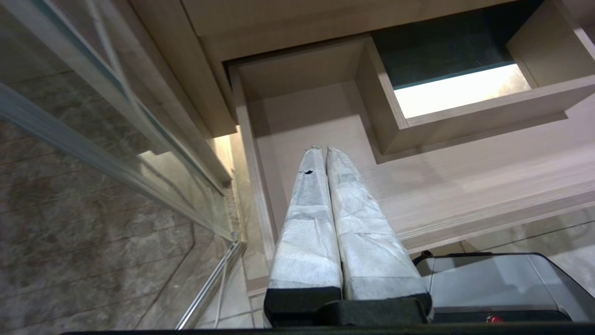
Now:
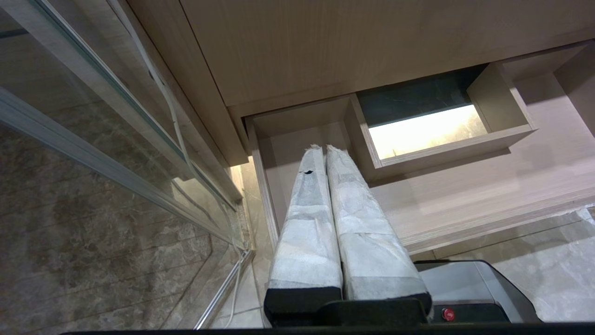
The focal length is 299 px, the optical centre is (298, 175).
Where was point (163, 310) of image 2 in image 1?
[133, 314]
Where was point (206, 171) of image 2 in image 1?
[176, 135]
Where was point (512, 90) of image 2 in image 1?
[577, 31]
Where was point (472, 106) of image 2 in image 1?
[514, 64]
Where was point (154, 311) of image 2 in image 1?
[122, 315]
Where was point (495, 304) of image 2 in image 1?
[559, 311]
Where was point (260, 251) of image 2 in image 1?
[252, 244]
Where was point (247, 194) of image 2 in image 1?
[238, 176]
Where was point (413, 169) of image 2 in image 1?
[445, 136]
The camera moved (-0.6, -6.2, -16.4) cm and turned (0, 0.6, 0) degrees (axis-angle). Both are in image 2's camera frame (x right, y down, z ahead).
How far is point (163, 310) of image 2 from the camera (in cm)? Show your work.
In image 1: (133, 314)
Lens distortion: small
Without the rotation = (133, 314) rotated by (0, -0.6, 0) degrees = (129, 315)
Disparity in x = 129 - 163 = -34 px
Pixels from centre = 129 - 298 = -169 px
Depth = (focal length * move right - pixels from centre * move ahead) / disparity = (299 * (-0.6) - (-169) * (-16.4)) / (-34) = (-179.4 - 2771.6) / (-34) = -2951 / (-34) = 86.8 cm
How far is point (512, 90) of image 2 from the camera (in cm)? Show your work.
In image 1: (577, 31)
Lens distortion: small
Without the rotation = (577, 31) rotated by (0, -0.6, 0) degrees = (571, 32)
Disparity in x = 571 - 512 = 59 px
Pixels from centre = 571 - 298 = 273 px
Depth = (focal length * move right - pixels from centre * move ahead) / disparity = (299 * (-0.6) - 273 * (-16.4)) / 59 = (-179.4 - (-4477.2)) / 59 = 4297.8 / 59 = 72.8 cm
